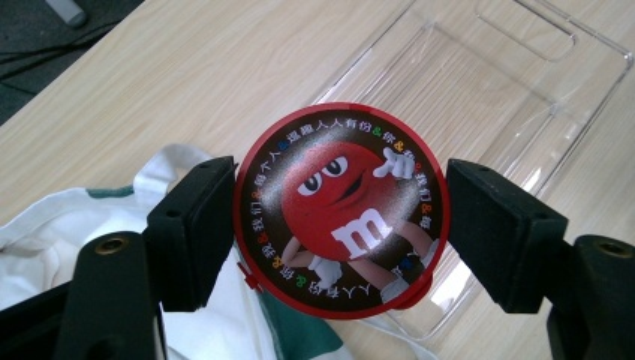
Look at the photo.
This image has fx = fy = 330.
- Say the depth of the round red candy tin near (340, 213). Report lengths in cm. Round it. Answer in a sentence.
- I'd estimate 9 centimetres.
- Estimate, in the real 3D scene, the distance from pixel (333, 90) to pixel (244, 306). Report lengths in cm. Round it. Tell me briefly.
- Best guess: 21 centimetres.
